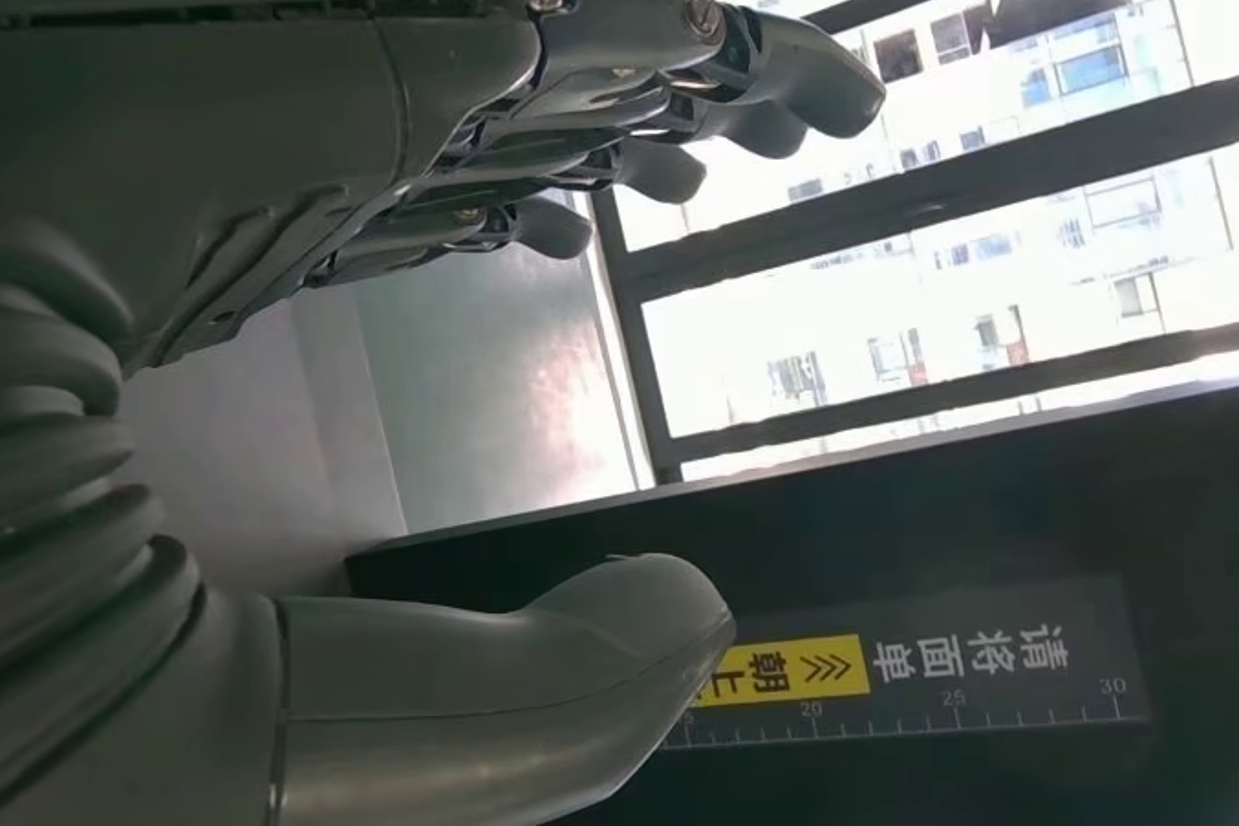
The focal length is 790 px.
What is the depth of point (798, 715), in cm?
26.0
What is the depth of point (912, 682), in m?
0.25
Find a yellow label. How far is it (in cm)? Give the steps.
Position in the image: (791, 669)
Edges: (778, 641), (783, 701)
Apparent span = √((783 − 778)² + (701 − 641)²) = 60 px
Physical span ≈ 2.0 cm
Distance = focal length × physical span / apparent span = 790 × 2.0 / 60 = 26.3 cm
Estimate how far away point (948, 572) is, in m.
0.24
